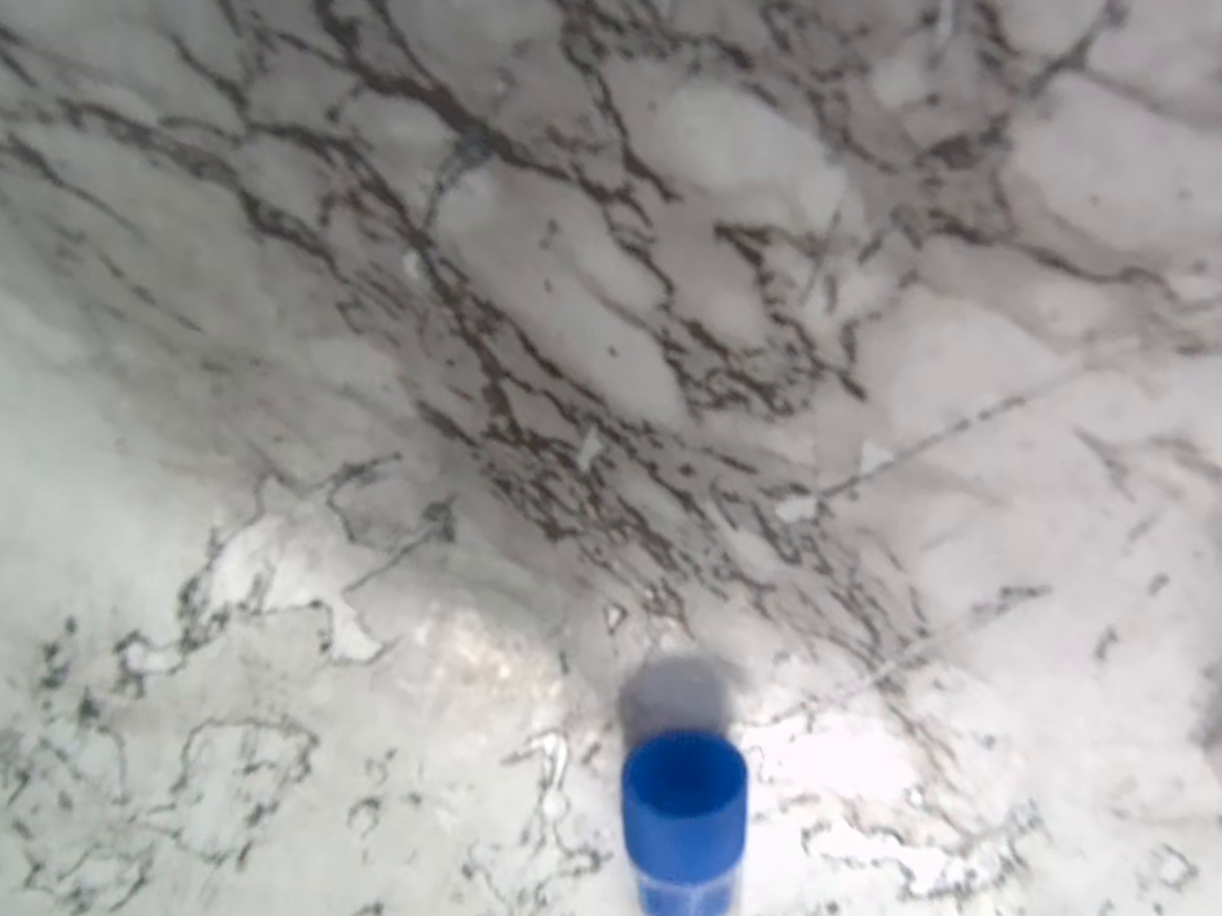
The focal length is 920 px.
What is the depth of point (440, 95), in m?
0.086
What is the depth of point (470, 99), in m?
0.087
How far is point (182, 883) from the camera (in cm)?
12.2
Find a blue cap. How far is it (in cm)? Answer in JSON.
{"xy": [684, 770], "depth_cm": 11.5}
